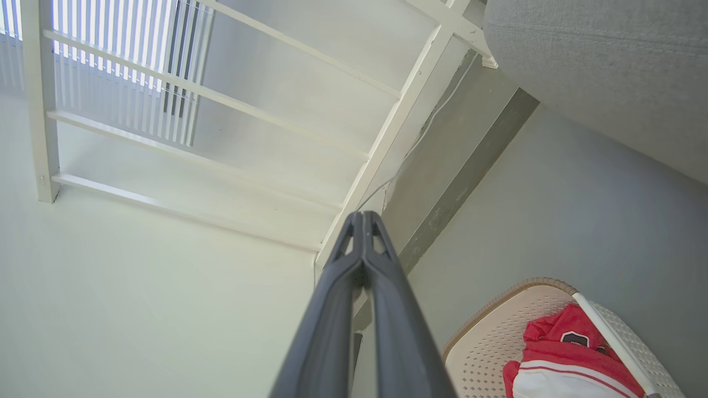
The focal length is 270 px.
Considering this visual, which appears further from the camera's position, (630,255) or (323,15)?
(323,15)

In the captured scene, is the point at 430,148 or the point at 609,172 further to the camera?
the point at 430,148

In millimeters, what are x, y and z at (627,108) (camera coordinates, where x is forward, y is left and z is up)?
(202, -215, 70)

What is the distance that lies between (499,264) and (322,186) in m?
0.68

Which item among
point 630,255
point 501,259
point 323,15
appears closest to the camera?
point 630,255

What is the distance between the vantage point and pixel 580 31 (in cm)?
20.6

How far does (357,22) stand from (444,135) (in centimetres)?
43.0

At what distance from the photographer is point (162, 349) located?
0.76m

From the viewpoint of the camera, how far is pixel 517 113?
0.60 metres

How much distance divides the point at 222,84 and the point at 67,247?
654 millimetres

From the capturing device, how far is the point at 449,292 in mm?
674

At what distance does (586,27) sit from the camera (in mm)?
200

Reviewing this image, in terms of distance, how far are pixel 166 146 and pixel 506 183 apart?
88.0 centimetres

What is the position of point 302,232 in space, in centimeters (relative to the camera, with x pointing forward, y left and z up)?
(98.3, 18.5, -13.1)

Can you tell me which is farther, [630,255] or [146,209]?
[146,209]

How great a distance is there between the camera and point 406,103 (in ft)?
2.30

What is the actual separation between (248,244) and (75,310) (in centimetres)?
48.4

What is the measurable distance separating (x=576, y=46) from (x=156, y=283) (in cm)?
104.3

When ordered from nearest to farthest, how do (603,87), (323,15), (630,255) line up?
(603,87), (630,255), (323,15)

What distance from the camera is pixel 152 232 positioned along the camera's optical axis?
2.684ft

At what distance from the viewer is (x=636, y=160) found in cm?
39.5

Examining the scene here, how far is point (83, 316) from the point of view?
0.70m

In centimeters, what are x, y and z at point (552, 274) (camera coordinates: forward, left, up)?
(46.3, -34.7, -13.6)
